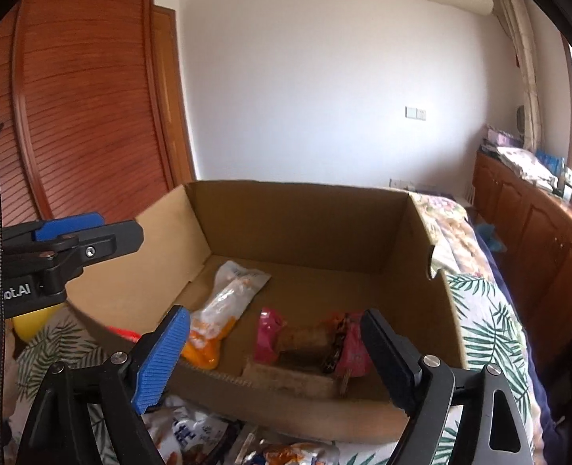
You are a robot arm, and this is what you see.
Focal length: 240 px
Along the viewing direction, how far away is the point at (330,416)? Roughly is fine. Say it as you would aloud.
Ninety-four millimetres
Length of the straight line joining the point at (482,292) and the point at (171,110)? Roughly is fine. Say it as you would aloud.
Two thousand one hundred ninety-five millimetres
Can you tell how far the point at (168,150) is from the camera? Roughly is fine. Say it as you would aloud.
One thousand one hundred one millimetres
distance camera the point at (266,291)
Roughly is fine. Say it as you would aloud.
Three hundred five millimetres
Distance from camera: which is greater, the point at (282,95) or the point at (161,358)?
The point at (282,95)
